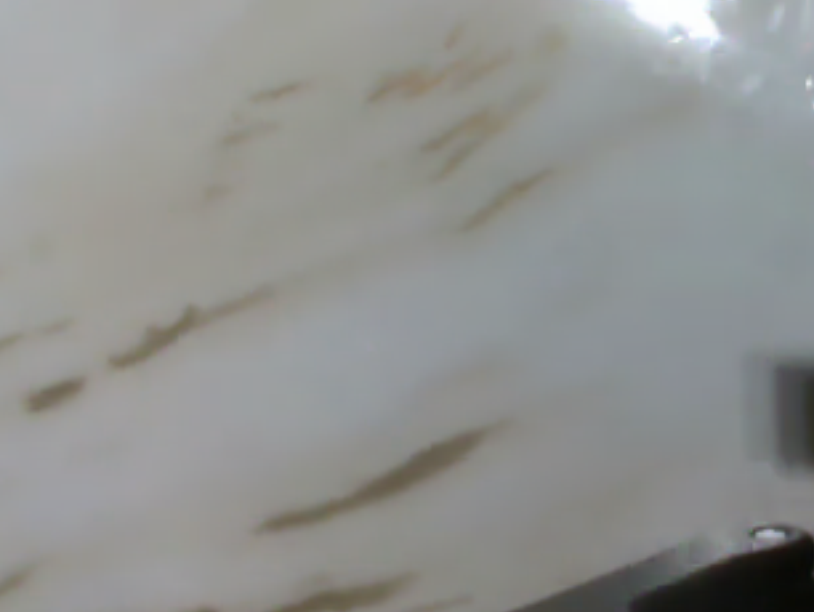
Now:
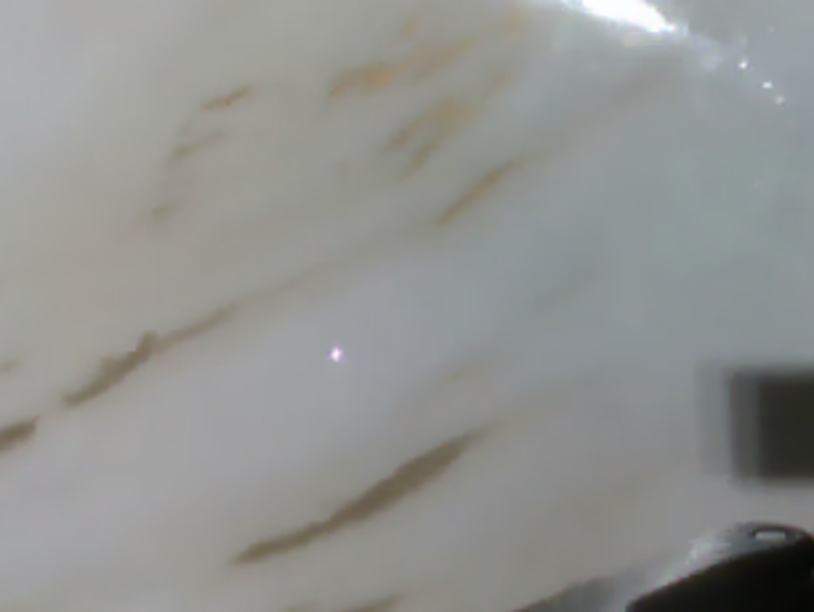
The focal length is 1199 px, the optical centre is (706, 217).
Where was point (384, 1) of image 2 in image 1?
[432, 13]
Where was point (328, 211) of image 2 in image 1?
[366, 206]
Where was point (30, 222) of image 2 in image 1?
[89, 193]
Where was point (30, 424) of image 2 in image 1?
[77, 383]
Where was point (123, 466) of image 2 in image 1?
[159, 428]
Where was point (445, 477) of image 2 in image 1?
[457, 465]
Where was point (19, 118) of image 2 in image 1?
[86, 96]
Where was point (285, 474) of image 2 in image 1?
[309, 449]
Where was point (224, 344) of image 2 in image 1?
[261, 323]
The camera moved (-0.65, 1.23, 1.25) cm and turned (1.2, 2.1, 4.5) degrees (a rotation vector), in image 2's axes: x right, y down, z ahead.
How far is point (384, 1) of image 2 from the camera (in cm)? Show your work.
In image 1: (432, 13)
Lens distortion: small
Corrected for the turn = (432, 13) rotated by (-1.2, -2.1, -4.5) degrees = (372, 61)
Parallax in y = 61 - 1 = 60 px
Pixels from centre = 61 - 217 = -156 px
Depth = (focal length * move down - pixels from centre * move ahead) / parallax = (1199 * 1.23 - (-156) * 1.25) / 60 = (1474.77 - (-195)) / 60 = 1669.77 / 60 = 27.8 cm
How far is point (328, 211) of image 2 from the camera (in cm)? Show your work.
In image 1: (366, 206)
Lens distortion: small
Corrected for the turn = (366, 206) rotated by (-1.2, -2.1, -4.5) degrees = (319, 260)
Parallax in y = 260 - 211 = 49 px
Pixels from centre = 260 - 217 = 43 px
Depth = (focal length * move down - pixels from centre * move ahead) / parallax = (1199 * 1.23 - 43 * 1.25) / 49 = (1474.77 - 53.75) / 49 = 1421.02 / 49 = 29.0 cm
